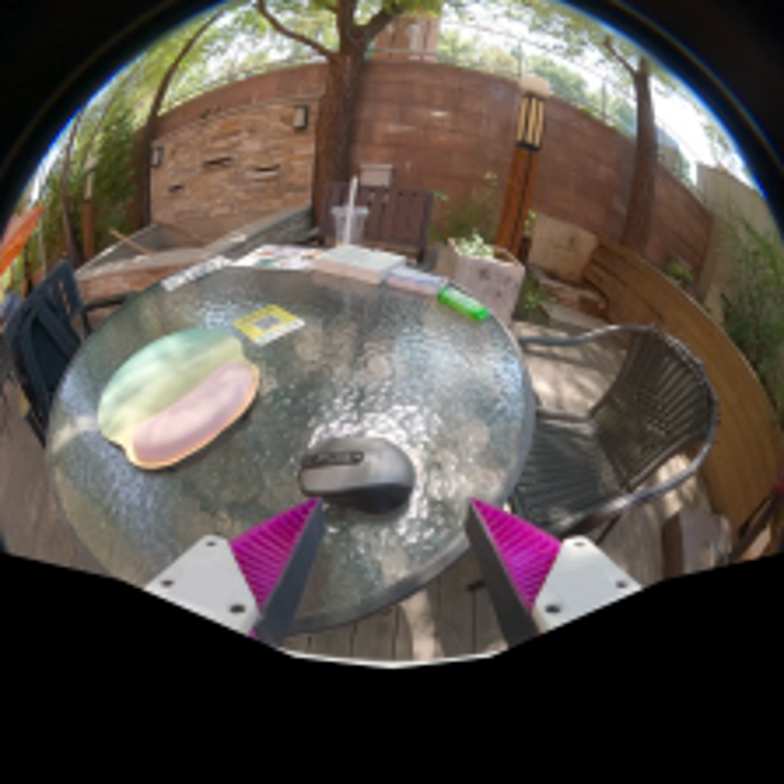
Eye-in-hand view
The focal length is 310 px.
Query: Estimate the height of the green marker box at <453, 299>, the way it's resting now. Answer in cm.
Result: 2.3
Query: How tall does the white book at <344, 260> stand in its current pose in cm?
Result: 3.6
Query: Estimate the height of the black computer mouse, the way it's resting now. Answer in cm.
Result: 3.3
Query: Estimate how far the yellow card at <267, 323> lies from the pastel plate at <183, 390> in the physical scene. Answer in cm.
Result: 16.8
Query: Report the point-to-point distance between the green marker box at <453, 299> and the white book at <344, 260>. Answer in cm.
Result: 23.0
